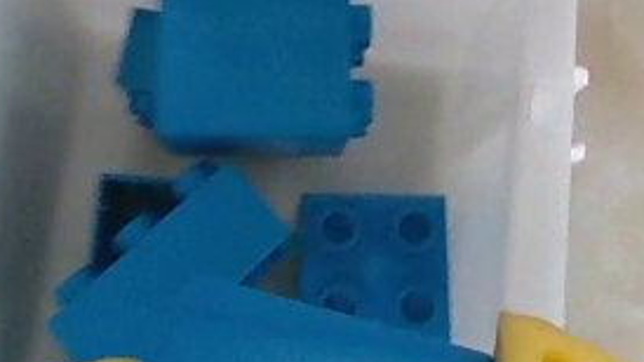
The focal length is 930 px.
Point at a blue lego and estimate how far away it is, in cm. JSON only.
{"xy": [372, 247], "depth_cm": 19.5}
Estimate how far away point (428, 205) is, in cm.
19.7
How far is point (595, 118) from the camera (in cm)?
24.5
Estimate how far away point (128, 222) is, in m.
0.206
